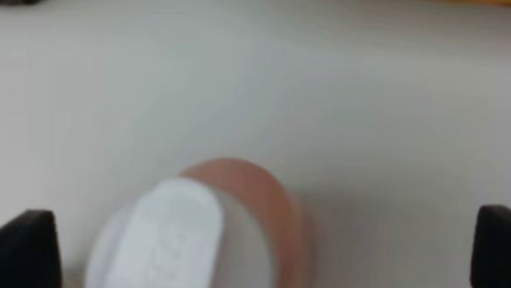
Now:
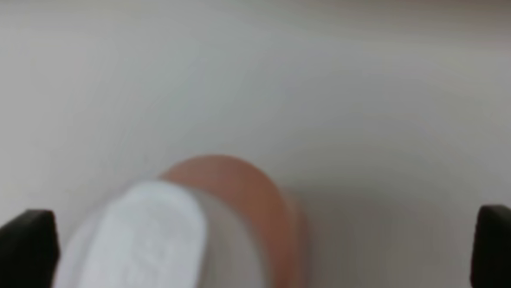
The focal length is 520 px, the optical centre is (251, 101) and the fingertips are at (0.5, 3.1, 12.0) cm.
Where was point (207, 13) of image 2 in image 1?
[219, 28]
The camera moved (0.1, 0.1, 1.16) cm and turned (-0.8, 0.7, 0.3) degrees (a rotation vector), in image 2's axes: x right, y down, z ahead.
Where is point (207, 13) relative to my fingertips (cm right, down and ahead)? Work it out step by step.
Same point in image 1: (219, 28)
Lens distortion: small
Corrected for the turn = (219, 28) rotated by (0.8, -0.7, -0.3) degrees = (212, 21)
Shift in y = 21 − 13 = 8 px, too small to triangulate
Depth by eye ≈ 20.3 cm
Right of the camera = (x − centre x) × depth / focal length = (207 − 251) × 20.3 / 520 = -1.7 cm
Down from the camera = (y − centre y) × depth / focal length = (13 − 101) × 20.3 / 520 = -3.4 cm
Offset = (right, down, depth) − fingertips = (-1.7, -3.4, 20.3) − (0.5, 3.1, 12.0) = (-2.2, -6.5, 8.3) cm
Between the fingers? no
